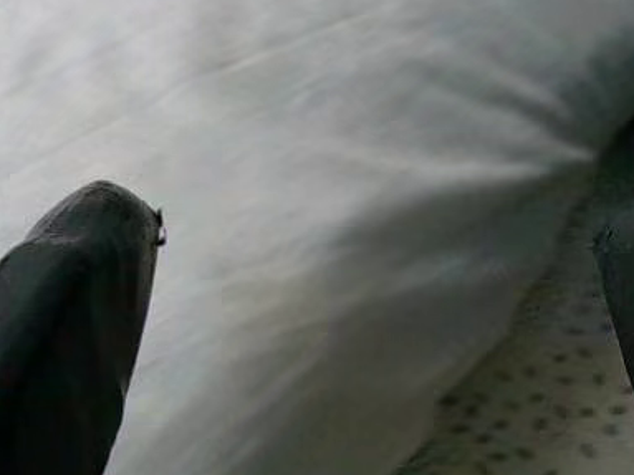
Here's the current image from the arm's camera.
Operator: How far into the scene is the point at (475, 91), counting from the camera in cm? Reply in plain English.
Robot: The point at (475, 91) is at a depth of 27.5 cm.
Operator: what depth is the point at (477, 335) at
Measure in cm. Reply in plain English.
Robot: From the look of it, the point at (477, 335) is 24.9 cm from the camera.
Operator: Where along the depth axis is the point at (184, 83), counting from the camera in cm? Reply in plain English.
Robot: From the look of it, the point at (184, 83) is 22.8 cm from the camera.
Operator: Which is closer to the camera if you compare the point at (459, 93) and the point at (252, 371)? Reply in plain English.
Robot: Measured from the camera, the closer of the point at (459, 93) and the point at (252, 371) is the point at (252, 371).
Operator: Is the point at (434, 341) less than 30 cm out from the lens?
Robot: yep
Operator: What's the distance to the point at (340, 465) from the camera position in cm? Reply in plain English.
Robot: The camera depth at the point at (340, 465) is 18.2 cm.
